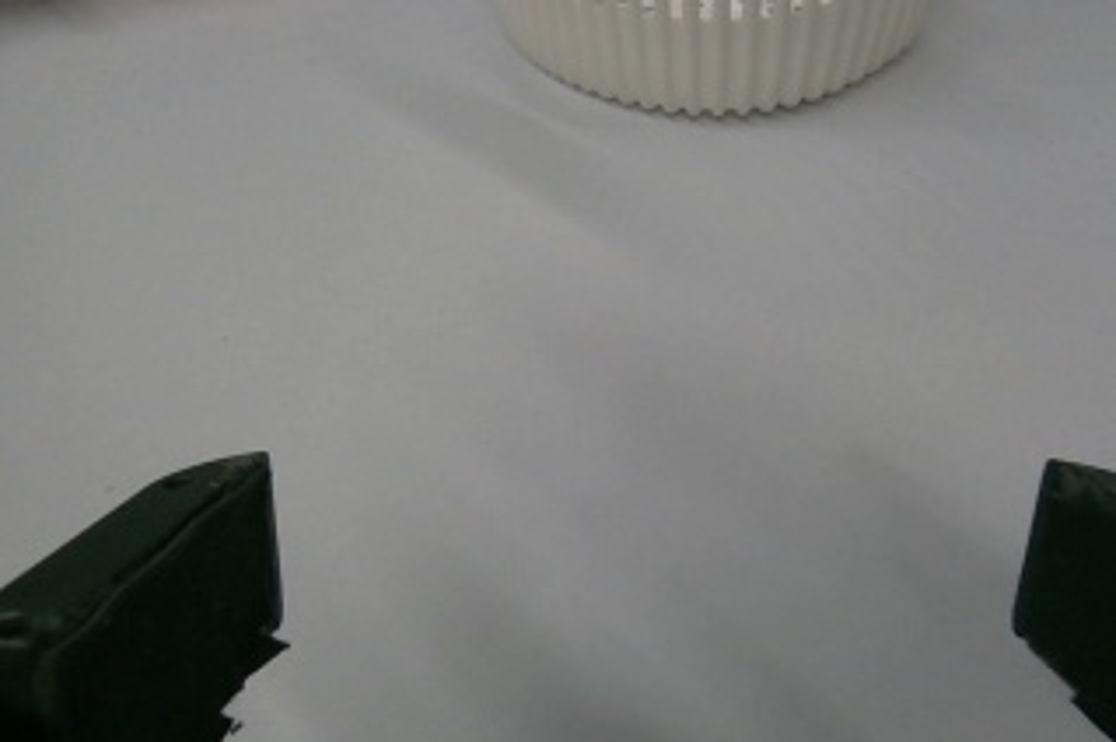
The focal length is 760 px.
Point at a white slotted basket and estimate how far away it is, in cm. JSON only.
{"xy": [701, 57], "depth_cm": 20.9}
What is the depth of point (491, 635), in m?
0.144
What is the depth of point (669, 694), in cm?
13.3
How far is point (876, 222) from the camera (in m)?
0.193
